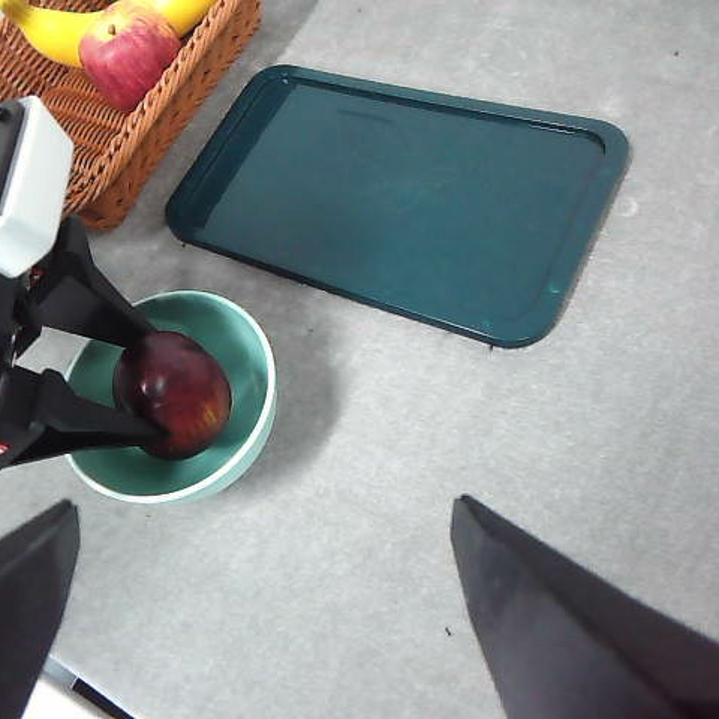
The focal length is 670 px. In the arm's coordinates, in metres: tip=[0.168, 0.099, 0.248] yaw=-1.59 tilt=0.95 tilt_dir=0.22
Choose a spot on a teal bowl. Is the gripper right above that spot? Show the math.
Teal bowl: at (125, 472)
Spot straight below the gripper: (413, 672)
Gap right in the picture ≈ -0.139 m
Gap up in the picture ≈ 0.096 m
Picture right, in the arm's axes = (cos(yaw), sin(yaw)) = (cos(-1.59), sin(-1.59)) = (-0.019, -1.000)
Picture up, in the arm's axes = (-sin(yaw), cos(yaw)) = (1.000, -0.019)
Move = gap right × picture right + gap up × picture up = -0.139 × (-0.019, -1.000) + 0.096 × (1.000, -0.019) = (0.099, 0.137) m
New position = tip + move = (0.168, 0.099) + (0.099, 0.137) = (0.267, 0.236) m
Length of the move = √(0.099² + 0.137²) = 0.169 m
Lined up (within 0.02 m)? 0.169 ≥ 0.02, so no
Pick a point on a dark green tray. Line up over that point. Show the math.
Dark green tray: at (444, 210)
Spot straight below the gripper: (413, 672)
Gap right in the picture ≈ 0.047 m
Gap up in the picture ≈ 0.257 m
Picture right, in the arm's axes = (cos(yaw), sin(yaw)) = (cos(-1.59), sin(-1.59)) = (-0.019, -1.000)
Picture up, in the arm's axes = (-sin(yaw), cos(yaw)) = (1.000, -0.019)
Move = gap right × picture right + gap up × picture up = 0.047 × (-0.019, -1.000) + 0.257 × (1.000, -0.019) = (0.256, -0.052) m
New position = tip + move = (0.168, 0.099) + (0.256, -0.052) = (0.424, 0.047) m
Length of the move = √(0.256² + (-0.052)²) = 0.261 m
Lined up to begin with (within 0.02 m)? 0.261 ≥ 0.02, so no
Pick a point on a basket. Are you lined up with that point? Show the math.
Basket: at (119, 146)
Spot straight below the gripper: (413, 672)
Gap right in the picture ≈ -0.148 m
Gap up in the picture ≈ 0.303 m
Picture right, in the arm's axes = (cos(yaw), sin(yaw)) = (cos(-1.59), sin(-1.59)) = (-0.019, -1.000)
Picture up, in the arm's axes = (-sin(yaw), cos(yaw)) = (1.000, -0.019)
Move = gap right × picture right + gap up × picture up = -0.148 × (-0.019, -1.000) + 0.303 × (1.000, -0.019) = (0.306, 0.142) m
New position = tip + move = (0.168, 0.099) + (0.306, 0.142) = (0.474, 0.241) m
Length of the move = √(0.306² + 0.142²) = 0.337 m
Lined up (within 0.02 m)? 0.337 ≥ 0.02, so no
